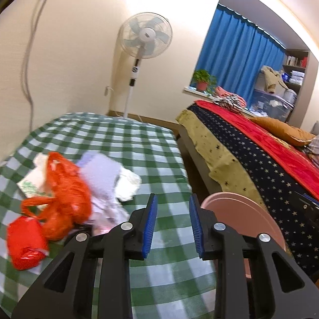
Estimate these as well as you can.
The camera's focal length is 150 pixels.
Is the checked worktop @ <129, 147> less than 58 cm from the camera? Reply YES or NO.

YES

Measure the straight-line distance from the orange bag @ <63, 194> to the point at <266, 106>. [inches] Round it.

100 in

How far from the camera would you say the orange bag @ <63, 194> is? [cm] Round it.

16 cm

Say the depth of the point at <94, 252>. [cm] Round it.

6 cm

